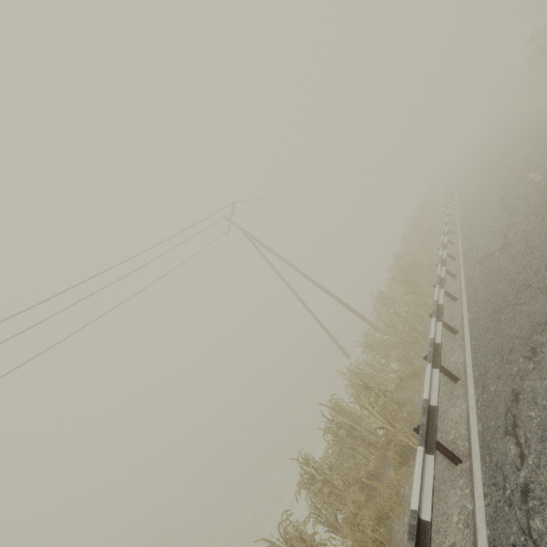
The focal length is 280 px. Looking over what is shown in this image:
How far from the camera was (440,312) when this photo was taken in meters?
8.03

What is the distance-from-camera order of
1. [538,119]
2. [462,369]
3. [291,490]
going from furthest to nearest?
[538,119]
[291,490]
[462,369]

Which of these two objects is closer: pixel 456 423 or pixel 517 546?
pixel 517 546

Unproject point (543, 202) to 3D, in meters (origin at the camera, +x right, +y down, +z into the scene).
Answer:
(7.98, -2.09, 8.20)

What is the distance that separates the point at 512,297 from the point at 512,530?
4799 mm

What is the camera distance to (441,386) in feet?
23.0

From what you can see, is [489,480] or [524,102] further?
[524,102]

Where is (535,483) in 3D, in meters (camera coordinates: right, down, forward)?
(3.23, 2.59, 3.44)

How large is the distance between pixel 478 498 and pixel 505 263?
6310mm

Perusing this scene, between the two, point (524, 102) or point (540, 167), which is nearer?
point (540, 167)

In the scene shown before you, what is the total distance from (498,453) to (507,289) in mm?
4239

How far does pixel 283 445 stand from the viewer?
21.1m

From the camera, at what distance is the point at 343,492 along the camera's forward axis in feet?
21.0

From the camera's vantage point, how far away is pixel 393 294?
16.9 metres

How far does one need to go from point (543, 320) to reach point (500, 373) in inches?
48.1

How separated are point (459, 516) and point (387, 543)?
165 cm

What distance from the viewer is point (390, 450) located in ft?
20.8

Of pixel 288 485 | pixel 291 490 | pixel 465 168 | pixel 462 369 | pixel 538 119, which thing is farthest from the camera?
pixel 465 168

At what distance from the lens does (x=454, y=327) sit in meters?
8.42

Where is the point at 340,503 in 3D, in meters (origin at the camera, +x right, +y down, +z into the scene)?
(1.51, 5.07, 6.23)

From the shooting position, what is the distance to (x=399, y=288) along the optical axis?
1143 centimetres

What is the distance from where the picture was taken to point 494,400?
491 centimetres
